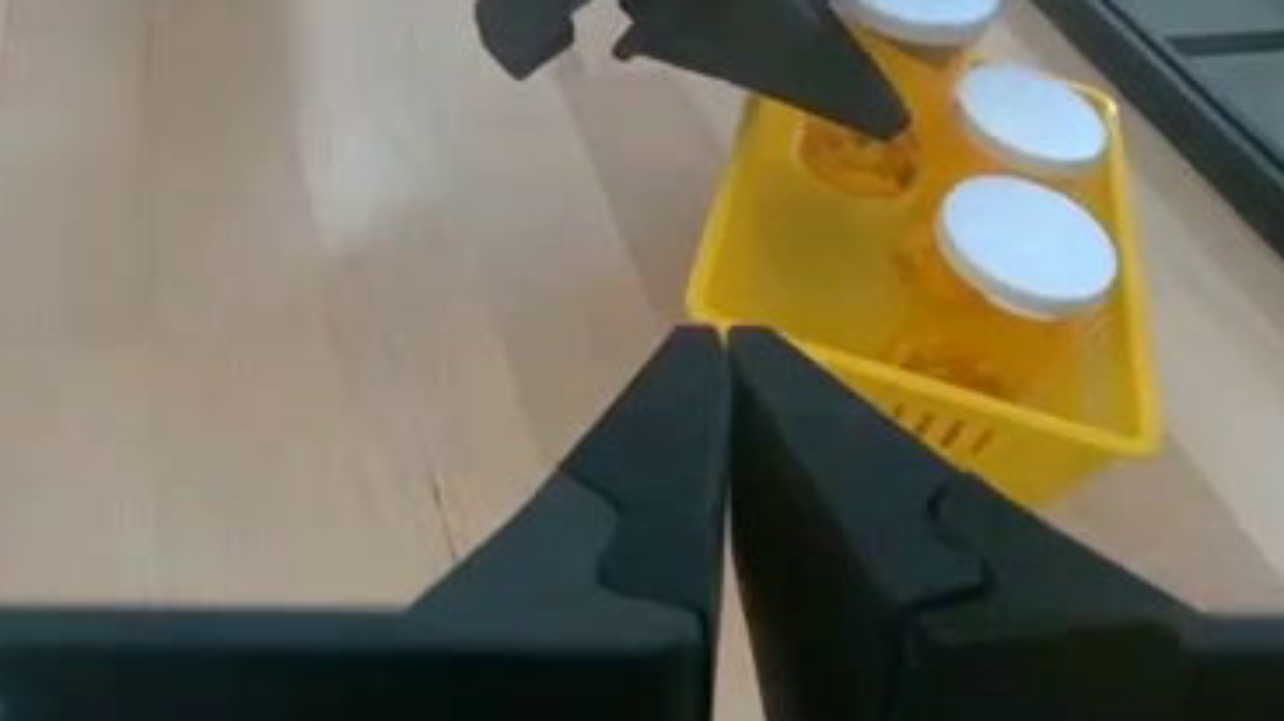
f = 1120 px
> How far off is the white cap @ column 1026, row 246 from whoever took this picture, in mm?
281 millimeters.
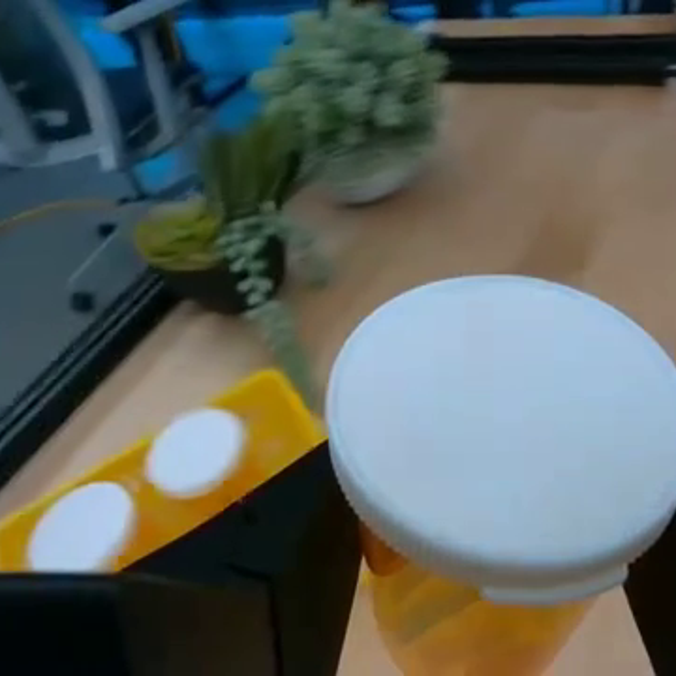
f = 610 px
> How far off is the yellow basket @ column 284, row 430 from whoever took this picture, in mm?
310 millimeters.
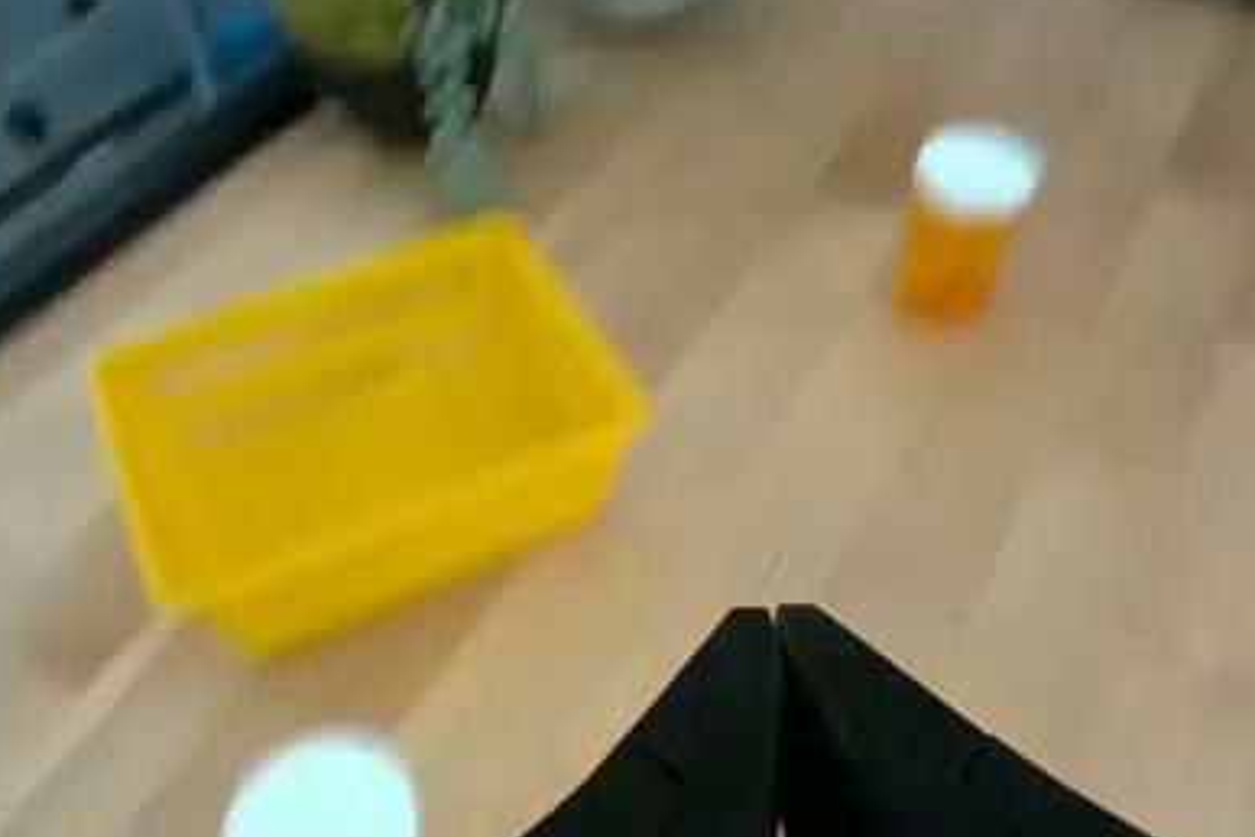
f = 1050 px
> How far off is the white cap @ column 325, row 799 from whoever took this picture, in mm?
239 millimeters.
